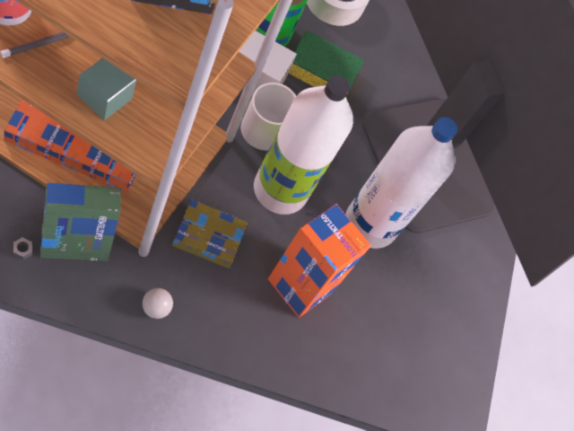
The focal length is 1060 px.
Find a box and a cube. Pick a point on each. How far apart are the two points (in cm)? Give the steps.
Box: at (79, 221), depth: about 139.7 cm
Cube: at (105, 88), depth: about 133.9 cm
Offset in the image plane: about 17.4 cm
Depth offset = 139.7 - 133.9 = 5.8 cm
Distance = sqrt(offset in the image plane^2 + depth offset^2) = sqrt(17.4^2 + 5.8^2) = 18.3 cm
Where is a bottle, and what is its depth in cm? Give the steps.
Pixel: (304, 146)
Opposite edges: (279, 130), (333, 157)
Size in pixels = sqrt((333 - 279)^2 + (157 - 130)^2) = 60 px
Physical size: about 8.4 cm
Depth = focal length * physical size / size in pixels = 1060 * 8.4 / 60 = 148.4 cm
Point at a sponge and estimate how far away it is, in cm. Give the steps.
Pixel: (323, 61)
Opposite edges: (295, 50), (353, 80)
Size in pixels = sqrt((353 - 295)^2 + (80 - 50)^2) = 65 px
Physical size: about 10.6 cm
Depth = focal length * physical size / size in pixels = 1060 * 10.6 / 65 = 172.9 cm
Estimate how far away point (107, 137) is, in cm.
136.8
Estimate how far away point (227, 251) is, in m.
1.553
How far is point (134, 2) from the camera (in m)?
1.218
